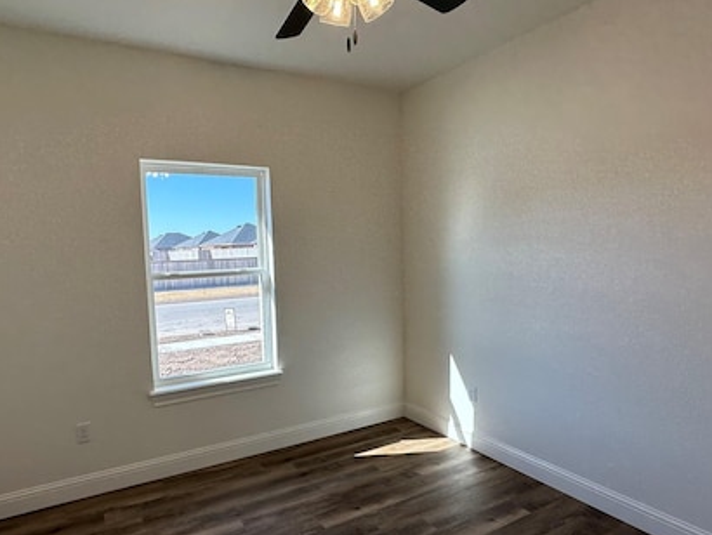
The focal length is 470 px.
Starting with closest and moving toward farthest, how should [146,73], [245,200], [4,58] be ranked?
[4,58] → [146,73] → [245,200]

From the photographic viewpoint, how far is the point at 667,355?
2.32 m

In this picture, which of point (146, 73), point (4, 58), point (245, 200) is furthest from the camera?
point (245, 200)

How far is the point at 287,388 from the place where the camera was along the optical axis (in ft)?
10.5

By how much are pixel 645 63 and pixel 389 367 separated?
95.5 inches

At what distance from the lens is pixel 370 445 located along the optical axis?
3.27m

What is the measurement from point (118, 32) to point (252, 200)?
1.20 meters

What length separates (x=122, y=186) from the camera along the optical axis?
255 centimetres

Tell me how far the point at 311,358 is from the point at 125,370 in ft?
4.14

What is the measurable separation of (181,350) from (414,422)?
1.91 meters

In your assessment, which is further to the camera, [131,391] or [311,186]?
[311,186]

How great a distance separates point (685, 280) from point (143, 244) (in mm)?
2707

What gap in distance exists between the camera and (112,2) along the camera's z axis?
212 centimetres

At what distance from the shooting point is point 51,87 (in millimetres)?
2344

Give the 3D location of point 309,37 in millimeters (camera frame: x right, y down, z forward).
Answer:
(-276, -1264, 2646)

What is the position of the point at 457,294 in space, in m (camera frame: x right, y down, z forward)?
(0.67, 0.20, 3.34)

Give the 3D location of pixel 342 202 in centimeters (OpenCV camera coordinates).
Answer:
(-12, -46, 340)

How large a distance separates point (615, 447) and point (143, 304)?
2.65 meters

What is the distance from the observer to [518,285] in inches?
116

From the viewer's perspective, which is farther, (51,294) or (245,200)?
(245,200)

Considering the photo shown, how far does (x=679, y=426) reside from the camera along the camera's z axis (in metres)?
2.29

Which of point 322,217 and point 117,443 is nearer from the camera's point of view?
point 117,443

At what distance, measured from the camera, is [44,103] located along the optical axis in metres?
2.32
